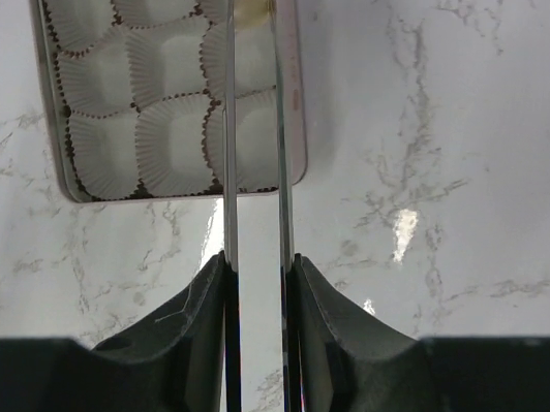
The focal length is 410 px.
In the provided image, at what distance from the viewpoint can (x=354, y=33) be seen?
28.8 centimetres

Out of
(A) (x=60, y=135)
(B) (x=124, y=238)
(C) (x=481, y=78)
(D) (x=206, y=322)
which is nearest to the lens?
(D) (x=206, y=322)

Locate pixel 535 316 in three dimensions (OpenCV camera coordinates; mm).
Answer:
(187, 79, 291)

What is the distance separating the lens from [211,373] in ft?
0.303

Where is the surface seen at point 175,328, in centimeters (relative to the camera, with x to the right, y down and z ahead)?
(-2.1, 2.5, 8.2)

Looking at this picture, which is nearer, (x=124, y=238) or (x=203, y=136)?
(x=203, y=136)

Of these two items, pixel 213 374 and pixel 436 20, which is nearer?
pixel 213 374

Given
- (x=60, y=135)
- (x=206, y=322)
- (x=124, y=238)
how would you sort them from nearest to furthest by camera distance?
(x=206, y=322), (x=60, y=135), (x=124, y=238)

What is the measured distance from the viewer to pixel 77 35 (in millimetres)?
309

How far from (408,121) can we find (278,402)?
0.837 feet

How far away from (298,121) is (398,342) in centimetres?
23.8

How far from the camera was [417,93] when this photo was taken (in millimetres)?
285

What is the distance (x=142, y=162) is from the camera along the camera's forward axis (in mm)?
302

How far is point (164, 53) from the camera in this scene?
0.309m

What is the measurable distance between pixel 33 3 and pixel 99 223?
0.178 meters

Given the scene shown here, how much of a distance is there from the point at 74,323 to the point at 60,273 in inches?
2.03

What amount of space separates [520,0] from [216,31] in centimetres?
20.0

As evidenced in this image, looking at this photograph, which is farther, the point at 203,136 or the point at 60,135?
the point at 60,135

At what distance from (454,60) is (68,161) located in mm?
293

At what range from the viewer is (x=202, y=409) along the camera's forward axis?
0.259ft

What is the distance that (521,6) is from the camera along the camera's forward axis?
263mm

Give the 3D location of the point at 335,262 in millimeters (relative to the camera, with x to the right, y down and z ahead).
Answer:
(47, 44, 317)

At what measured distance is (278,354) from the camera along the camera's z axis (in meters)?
0.340
